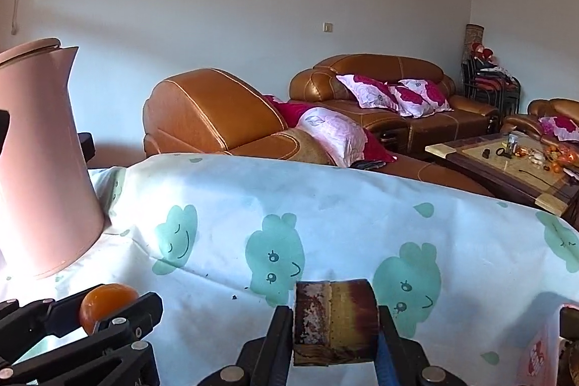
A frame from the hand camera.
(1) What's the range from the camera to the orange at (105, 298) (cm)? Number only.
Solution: 13
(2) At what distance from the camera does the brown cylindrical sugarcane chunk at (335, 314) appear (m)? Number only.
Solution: 0.10
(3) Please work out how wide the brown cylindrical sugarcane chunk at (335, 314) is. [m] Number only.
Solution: 0.03
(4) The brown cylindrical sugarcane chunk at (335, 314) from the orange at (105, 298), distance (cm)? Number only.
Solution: 12
